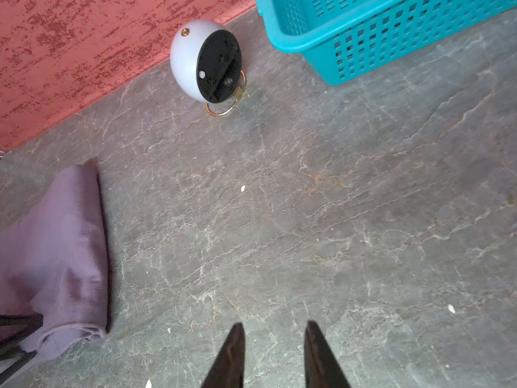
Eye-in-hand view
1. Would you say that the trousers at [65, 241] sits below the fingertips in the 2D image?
No.
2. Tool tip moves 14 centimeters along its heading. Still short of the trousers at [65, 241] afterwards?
Yes.
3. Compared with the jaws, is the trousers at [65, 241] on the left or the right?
Left.
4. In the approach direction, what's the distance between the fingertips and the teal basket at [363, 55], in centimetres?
About 22.5 centimeters.
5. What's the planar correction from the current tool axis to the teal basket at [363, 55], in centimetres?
Right 9.1 centimeters / up 9.4 centimeters.
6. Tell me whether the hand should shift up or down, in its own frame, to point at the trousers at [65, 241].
Down.
